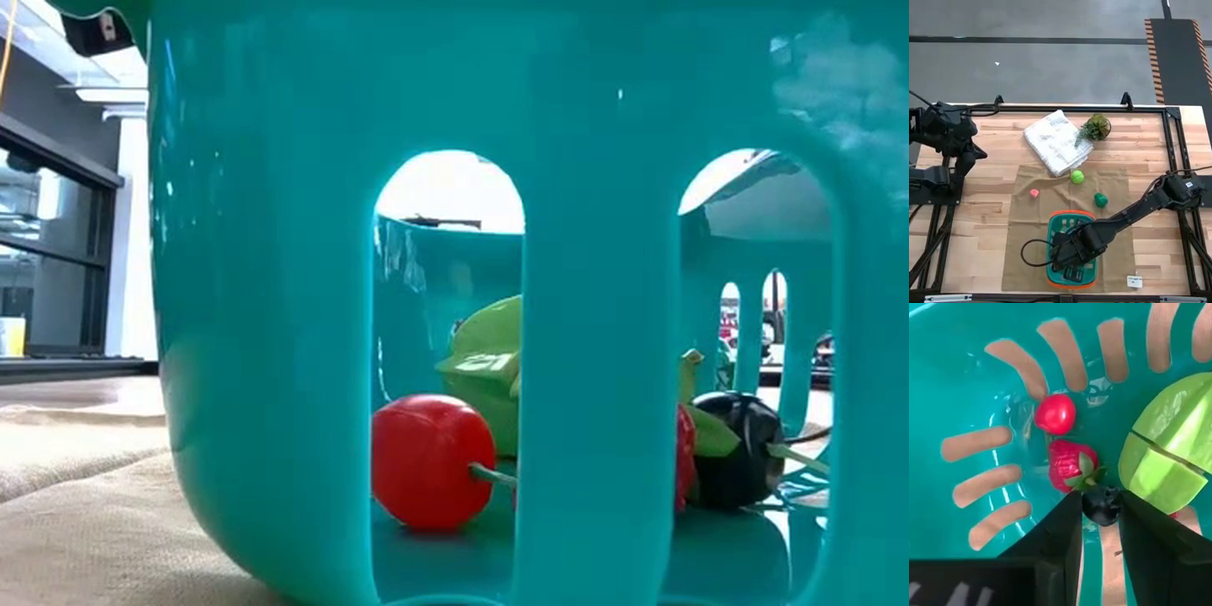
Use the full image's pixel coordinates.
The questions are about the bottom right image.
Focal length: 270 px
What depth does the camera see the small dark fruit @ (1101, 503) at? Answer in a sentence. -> The range from the camera to the small dark fruit @ (1101, 503) is 10.3 centimeters.
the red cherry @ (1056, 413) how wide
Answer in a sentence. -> The red cherry @ (1056, 413) has a width of 2.3 centimeters.
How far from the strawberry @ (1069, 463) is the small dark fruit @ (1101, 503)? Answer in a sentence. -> Between the small dark fruit @ (1101, 503) and the strawberry @ (1069, 463), the distance is 5.9 centimeters.
